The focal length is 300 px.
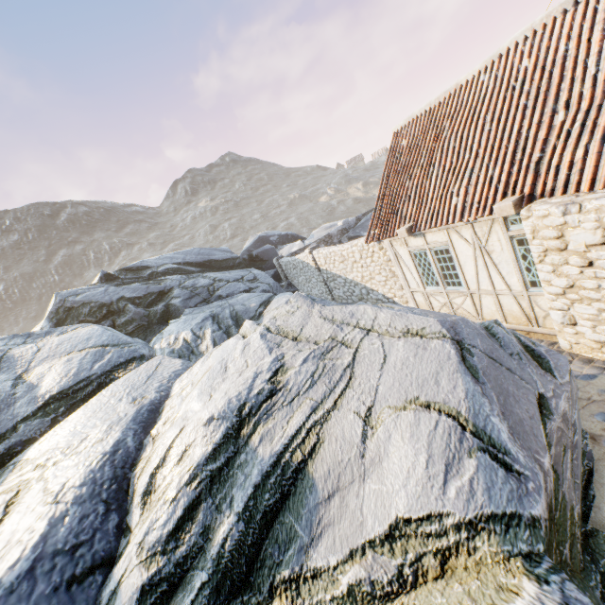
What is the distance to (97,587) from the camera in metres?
2.96

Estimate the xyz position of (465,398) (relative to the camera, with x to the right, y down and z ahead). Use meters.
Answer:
(1.39, 0.82, 2.57)

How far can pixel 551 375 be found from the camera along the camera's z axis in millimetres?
3107

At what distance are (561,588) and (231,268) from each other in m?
21.4

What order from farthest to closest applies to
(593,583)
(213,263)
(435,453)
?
(213,263)
(593,583)
(435,453)

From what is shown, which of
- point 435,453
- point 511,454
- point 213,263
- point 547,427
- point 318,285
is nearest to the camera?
point 511,454

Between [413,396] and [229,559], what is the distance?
86.2 inches

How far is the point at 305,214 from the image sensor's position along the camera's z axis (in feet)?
222

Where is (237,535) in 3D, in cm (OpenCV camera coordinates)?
(-59, 211, 273)

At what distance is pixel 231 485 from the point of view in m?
3.12

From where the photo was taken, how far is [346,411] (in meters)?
3.16

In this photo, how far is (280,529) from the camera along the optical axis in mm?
2744

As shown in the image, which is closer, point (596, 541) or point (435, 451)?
point (435, 451)

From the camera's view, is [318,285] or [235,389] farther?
[318,285]

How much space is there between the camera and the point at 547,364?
10.8 feet

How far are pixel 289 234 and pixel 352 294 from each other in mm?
18976

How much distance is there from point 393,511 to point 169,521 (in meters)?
2.20

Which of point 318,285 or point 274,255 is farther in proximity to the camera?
point 274,255

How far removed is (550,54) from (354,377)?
305 inches

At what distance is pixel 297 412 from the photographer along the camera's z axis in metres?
3.40

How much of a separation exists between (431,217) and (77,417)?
9.22m

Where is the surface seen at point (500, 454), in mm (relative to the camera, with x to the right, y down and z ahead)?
(1403, 1075, 2143)

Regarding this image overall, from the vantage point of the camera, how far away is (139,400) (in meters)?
5.59
